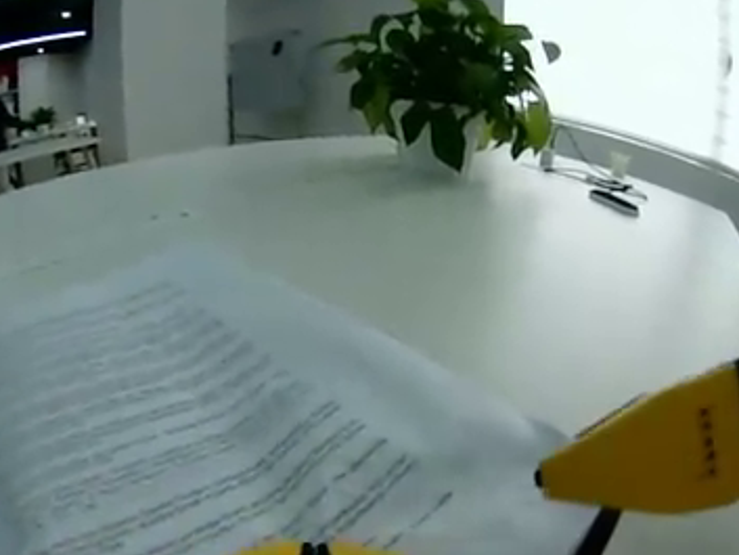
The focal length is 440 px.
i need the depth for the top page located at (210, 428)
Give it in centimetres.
15.1 cm.

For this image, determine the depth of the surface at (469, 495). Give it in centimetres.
Somewhere near 12.6 cm.

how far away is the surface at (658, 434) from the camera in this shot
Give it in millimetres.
Its depth is about 83 mm.

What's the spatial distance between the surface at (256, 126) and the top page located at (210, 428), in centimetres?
I'd say 356.7 cm.

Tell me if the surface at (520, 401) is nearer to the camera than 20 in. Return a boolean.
True

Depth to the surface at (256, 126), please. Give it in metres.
3.367 m.

